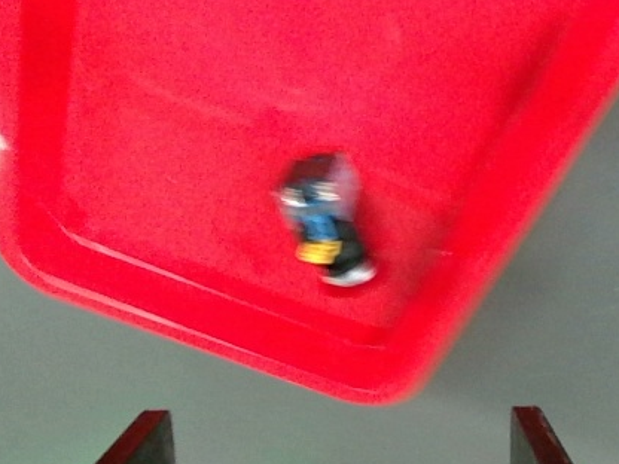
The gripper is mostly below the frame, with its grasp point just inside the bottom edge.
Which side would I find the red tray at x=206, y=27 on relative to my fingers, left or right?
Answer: left
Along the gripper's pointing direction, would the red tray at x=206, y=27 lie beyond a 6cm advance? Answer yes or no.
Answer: yes
